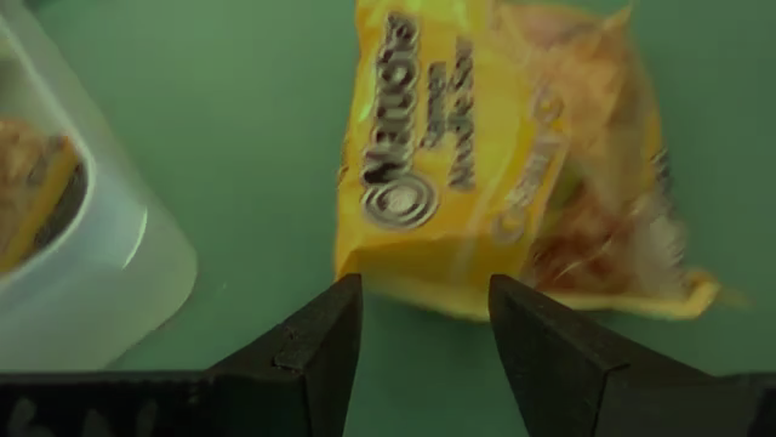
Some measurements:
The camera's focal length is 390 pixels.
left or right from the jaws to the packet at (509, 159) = right
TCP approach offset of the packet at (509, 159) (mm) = 11
